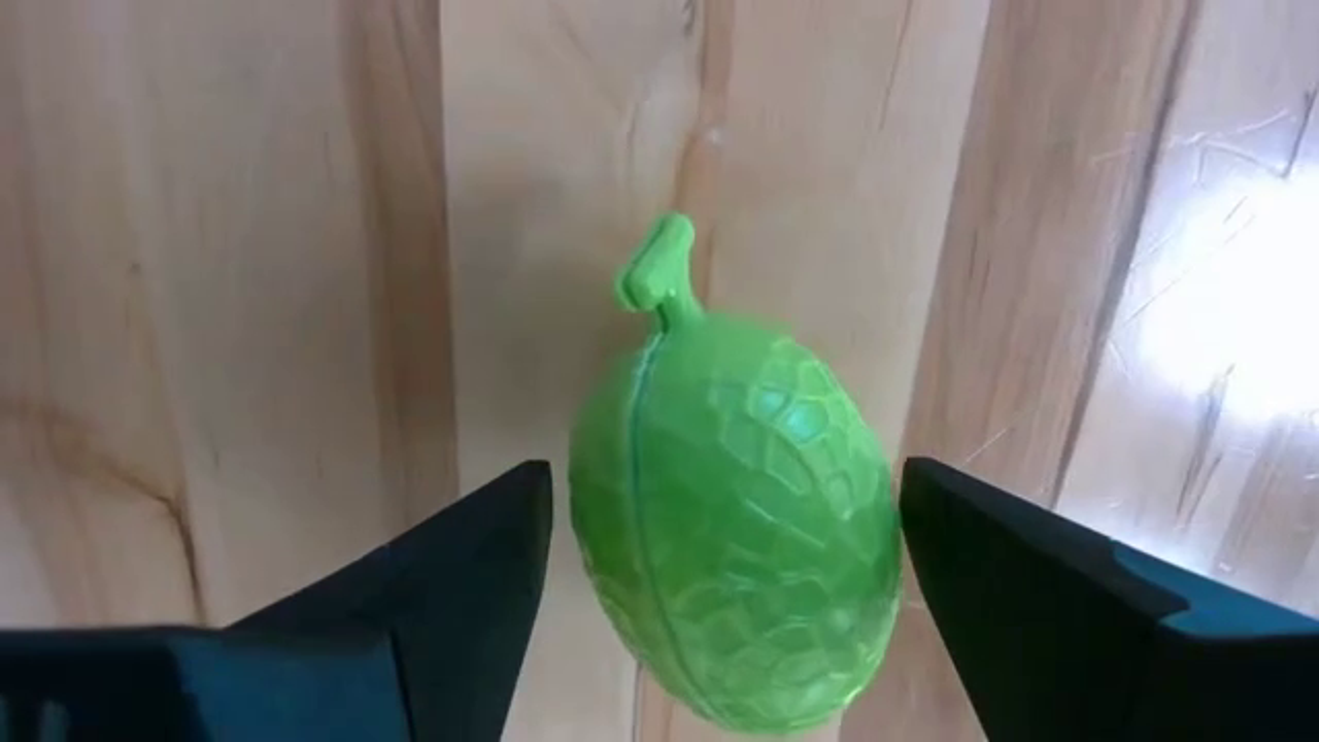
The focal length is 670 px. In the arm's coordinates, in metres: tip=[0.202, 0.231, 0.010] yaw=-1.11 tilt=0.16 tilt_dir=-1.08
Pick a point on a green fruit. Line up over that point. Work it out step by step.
Green fruit: pixel (732, 524)
Where the gripper would land: (731, 487)
Gap right in the image ~ -0.004 m
Gap up in the image ~ 0.005 m (as if seen from straight overhead; perspective puts the point's pixel below the landing spot)
Image right, in the arm's axes = (cos(yaw), sin(yaw)) = (cos(-1.11), sin(-1.11)) = (0.445, -0.896)
Image up, in the arm's axes = (-sin(yaw), cos(yaw)) = (0.896, 0.445)
Move = gap right * image right + gap up * image up = -0.004 * (0.445, -0.896) + 0.005 * (0.896, 0.445) = (0.003, 0.006) m
Goal = tip + move = (0.202, 0.231) + (0.003, 0.006) = (0.205, 0.237) m
Length of the move = sqrt(0.003**2 + 0.006**2) = 0.007 m
Already lined up (within 0.02 m)? 0.007 < 0.02, so yes
